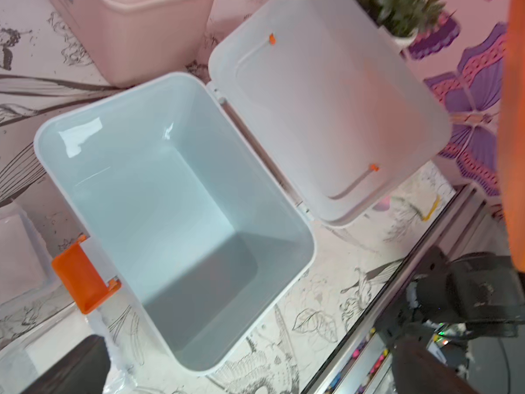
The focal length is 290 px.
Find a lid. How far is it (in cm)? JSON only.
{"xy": [346, 121], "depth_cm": 31.5}
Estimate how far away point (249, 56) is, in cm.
31.8
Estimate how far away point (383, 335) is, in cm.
40.9
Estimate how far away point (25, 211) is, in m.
0.308
